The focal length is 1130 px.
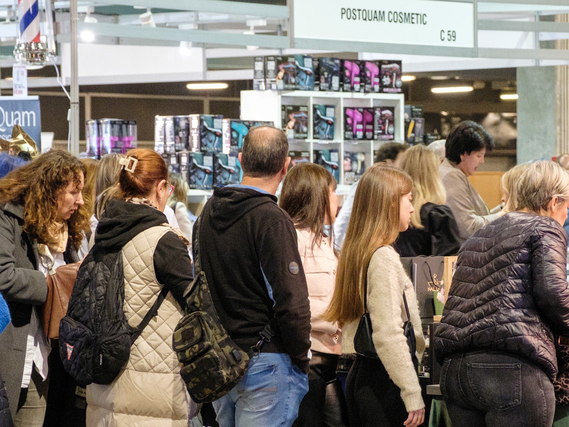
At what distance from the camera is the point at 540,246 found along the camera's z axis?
11.4ft

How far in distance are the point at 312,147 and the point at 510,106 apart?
9897mm

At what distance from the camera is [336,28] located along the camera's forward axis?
7.23m

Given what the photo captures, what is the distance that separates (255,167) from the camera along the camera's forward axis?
3.92 metres

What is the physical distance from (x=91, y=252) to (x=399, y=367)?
1.11 meters

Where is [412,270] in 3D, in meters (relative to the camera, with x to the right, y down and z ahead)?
(0.52, 0.23, 4.61)

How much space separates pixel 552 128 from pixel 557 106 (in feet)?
0.85

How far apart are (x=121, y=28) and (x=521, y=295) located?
346 cm

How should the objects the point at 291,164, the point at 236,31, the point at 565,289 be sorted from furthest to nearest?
the point at 236,31, the point at 291,164, the point at 565,289

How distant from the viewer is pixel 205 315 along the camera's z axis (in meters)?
3.70

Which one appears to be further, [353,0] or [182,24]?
[182,24]

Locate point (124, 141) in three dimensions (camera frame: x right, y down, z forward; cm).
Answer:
(-96, -43, 703)

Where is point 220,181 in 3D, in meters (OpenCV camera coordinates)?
(-0.42, -0.21, 7.53)

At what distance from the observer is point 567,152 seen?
40.3 feet

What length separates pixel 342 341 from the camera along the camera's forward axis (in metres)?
4.04

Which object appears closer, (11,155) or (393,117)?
(11,155)

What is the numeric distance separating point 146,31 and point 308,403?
10.3 feet

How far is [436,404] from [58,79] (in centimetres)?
398

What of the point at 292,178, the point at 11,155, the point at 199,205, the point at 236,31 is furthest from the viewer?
the point at 236,31

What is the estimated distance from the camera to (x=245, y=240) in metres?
3.78

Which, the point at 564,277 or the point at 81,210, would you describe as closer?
the point at 564,277

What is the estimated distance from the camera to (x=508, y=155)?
17.3 meters

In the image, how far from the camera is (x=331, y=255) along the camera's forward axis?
4.25 metres
